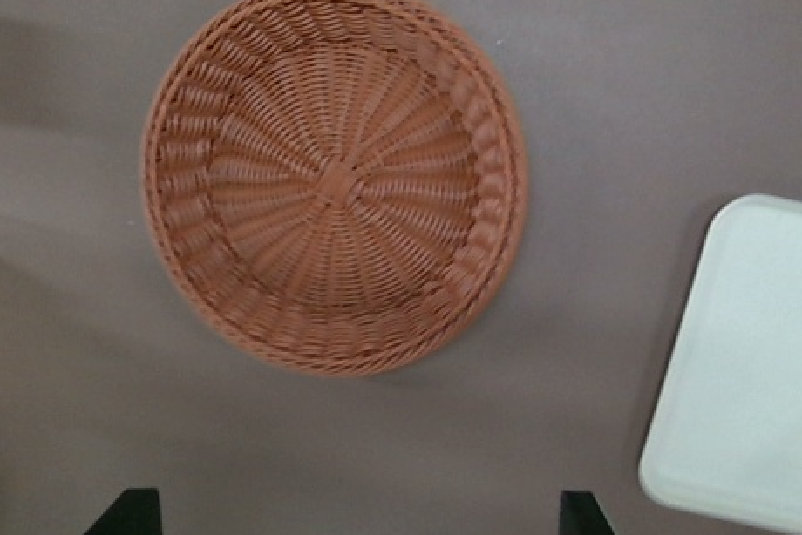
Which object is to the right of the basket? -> A pale, round-cornered tray or lid
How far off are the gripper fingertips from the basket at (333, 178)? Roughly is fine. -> Distance is 41 centimeters.
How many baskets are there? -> One
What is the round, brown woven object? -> A wicker-style basket
